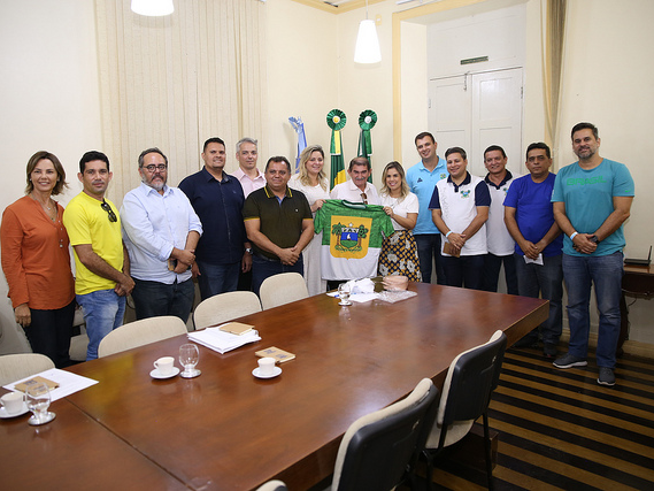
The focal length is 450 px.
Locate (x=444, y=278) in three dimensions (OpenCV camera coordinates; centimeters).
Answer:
(124, 35, 483)

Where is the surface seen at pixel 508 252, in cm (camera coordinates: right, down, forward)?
(182, 7, 458)

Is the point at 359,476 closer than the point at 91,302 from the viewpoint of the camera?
Yes

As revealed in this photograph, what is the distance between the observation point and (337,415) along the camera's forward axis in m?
1.52

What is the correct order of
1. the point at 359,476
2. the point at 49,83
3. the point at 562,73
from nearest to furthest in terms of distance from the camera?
the point at 359,476 → the point at 49,83 → the point at 562,73

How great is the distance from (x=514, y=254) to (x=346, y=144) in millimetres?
2973

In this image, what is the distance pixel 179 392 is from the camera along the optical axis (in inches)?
66.6

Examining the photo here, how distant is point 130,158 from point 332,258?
2157 mm

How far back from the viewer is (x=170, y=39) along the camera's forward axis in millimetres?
4513

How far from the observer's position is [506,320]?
2584mm

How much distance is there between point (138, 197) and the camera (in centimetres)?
334

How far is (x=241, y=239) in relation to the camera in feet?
13.3

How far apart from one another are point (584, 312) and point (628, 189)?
3.62 ft

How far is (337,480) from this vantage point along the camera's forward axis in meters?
1.34

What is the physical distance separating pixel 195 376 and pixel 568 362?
11.6ft

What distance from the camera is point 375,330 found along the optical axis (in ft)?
7.89

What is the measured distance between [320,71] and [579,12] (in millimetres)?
3145

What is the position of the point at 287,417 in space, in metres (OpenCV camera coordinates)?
(-0.13, 0.58, 1.50)

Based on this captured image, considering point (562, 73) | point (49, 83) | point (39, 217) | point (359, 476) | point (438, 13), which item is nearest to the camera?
point (359, 476)

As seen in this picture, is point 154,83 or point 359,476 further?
point 154,83

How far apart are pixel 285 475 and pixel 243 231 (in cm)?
300

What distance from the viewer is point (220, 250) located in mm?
3875

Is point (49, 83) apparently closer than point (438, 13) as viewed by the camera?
Yes
